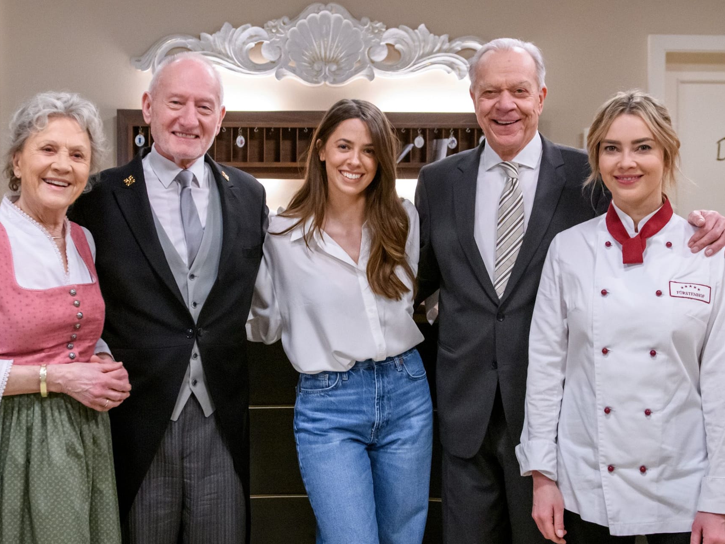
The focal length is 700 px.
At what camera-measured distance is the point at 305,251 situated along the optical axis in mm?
1889

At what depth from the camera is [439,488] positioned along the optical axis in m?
2.28

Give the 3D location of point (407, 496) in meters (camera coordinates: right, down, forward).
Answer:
(0.12, 0.59, 1.85)

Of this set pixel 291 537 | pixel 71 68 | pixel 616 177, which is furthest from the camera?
pixel 71 68

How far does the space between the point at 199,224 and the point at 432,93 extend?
3211 millimetres

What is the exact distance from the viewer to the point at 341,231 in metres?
1.93

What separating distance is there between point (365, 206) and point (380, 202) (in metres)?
0.05

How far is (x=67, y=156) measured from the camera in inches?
64.6

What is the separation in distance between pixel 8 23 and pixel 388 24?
99.1 inches

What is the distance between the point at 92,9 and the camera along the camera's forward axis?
4.63 m

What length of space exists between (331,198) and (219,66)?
120 inches

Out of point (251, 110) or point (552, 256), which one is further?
point (251, 110)

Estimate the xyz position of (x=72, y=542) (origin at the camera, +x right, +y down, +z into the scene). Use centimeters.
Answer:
(-65, 60, 155)

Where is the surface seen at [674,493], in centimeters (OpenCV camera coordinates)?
(68, 48, 154)

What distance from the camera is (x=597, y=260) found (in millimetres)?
1643

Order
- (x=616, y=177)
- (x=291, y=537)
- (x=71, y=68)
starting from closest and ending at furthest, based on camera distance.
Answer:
(x=616, y=177) → (x=291, y=537) → (x=71, y=68)

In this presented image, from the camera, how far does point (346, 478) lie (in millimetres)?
1765

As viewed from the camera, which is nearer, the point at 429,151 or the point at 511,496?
the point at 511,496

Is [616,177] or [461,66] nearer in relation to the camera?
[616,177]

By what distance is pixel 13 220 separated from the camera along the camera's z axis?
1.62 meters

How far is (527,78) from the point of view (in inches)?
78.5

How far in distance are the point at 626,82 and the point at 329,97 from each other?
200cm

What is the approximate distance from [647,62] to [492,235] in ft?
11.4
